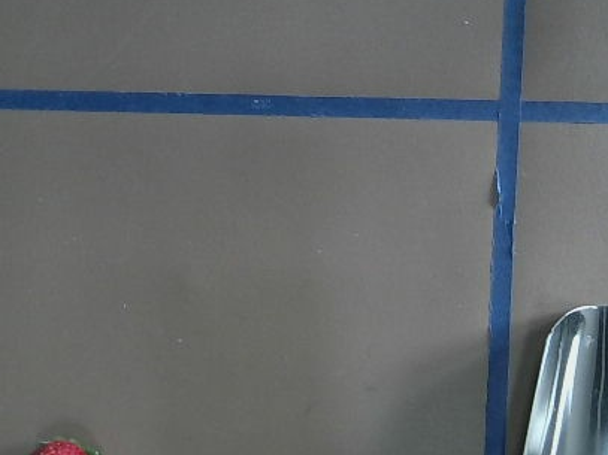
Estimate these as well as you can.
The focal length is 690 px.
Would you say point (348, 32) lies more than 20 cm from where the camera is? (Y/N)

Y.

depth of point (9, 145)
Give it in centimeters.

Looks like 36.0 cm.

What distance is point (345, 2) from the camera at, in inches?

I'd estimate 13.4 in.

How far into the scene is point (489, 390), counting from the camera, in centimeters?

Point (489, 390) sits about 32.8 cm away.

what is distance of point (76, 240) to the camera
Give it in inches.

Maybe 14.0 in.

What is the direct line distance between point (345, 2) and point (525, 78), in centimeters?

I'd say 9.4 cm.

